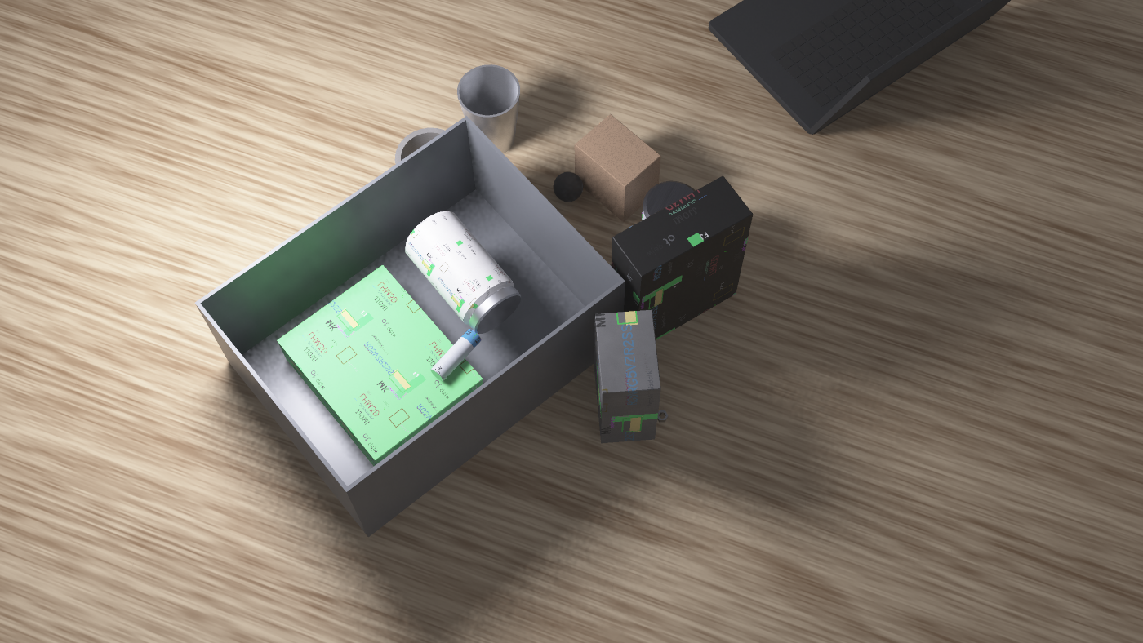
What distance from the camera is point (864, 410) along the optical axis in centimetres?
174.4

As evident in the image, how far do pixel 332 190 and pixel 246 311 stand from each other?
25.3 cm

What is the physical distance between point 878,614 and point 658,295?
1.483 feet

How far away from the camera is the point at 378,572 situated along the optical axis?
1.662 m

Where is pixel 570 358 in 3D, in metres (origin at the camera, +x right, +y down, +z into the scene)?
(-0.001, 0.045, 1.701)

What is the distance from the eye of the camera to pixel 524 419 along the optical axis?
68.63 inches

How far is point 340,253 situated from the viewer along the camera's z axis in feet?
5.780

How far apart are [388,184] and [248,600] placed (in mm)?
524

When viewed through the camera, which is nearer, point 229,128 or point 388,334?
point 388,334

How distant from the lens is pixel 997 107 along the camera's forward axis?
6.344 feet

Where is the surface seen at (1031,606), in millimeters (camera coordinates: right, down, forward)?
(536, 333, 1637)

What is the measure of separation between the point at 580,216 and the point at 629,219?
0.210 feet

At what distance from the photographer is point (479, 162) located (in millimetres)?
1794

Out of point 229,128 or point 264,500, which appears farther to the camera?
point 229,128

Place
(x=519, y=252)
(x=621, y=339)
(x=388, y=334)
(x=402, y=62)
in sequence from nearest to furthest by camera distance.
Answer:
(x=621, y=339) → (x=388, y=334) → (x=519, y=252) → (x=402, y=62)

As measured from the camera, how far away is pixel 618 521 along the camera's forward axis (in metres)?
1.686

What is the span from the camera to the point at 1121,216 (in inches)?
73.15
